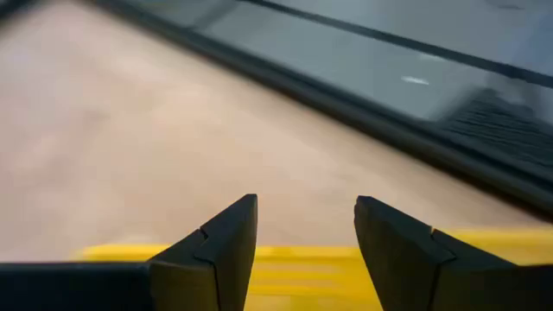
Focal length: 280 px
Q1. what's the side-to-side gap from the fingers to the tray at x=285, y=258
Use a full sentence.
A1. Relative to the jaws, the side-to-side position of the tray at x=285, y=258 is 0.3 inches left.

Q2. How far ahead, along the approach direction, is the tray at x=285, y=258 from the gripper fingers? Use a full sentence.
A2. The forward offset of the tray at x=285, y=258 from the gripper's fingertips along the tool axis is 0.4 inches.

